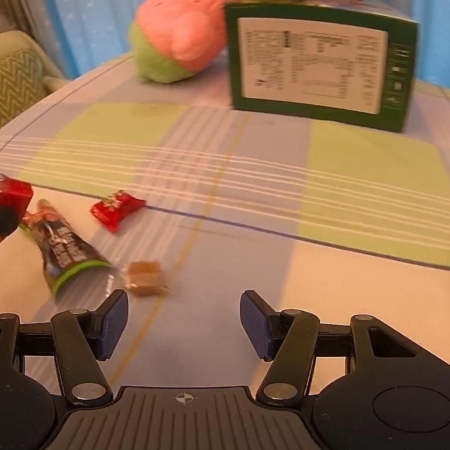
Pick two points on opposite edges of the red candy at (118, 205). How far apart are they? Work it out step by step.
Physical size ≈ 3.2 cm
Edges: (100, 222), (131, 195)
Size in the image = √((131 − 100)² + (222 − 195)²) = 41 px
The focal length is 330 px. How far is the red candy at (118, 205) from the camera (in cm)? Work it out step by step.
Distance = focal length × physical size / size in the image = 330 × 3.2 / 41 = 25.8 cm
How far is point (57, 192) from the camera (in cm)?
30.2
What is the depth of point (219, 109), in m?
0.372
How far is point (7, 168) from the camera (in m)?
0.353
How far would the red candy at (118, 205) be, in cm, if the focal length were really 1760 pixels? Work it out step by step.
Distance = focal length × physical size / size in the image = 1760 × 3.2 / 41 = 137.4 cm
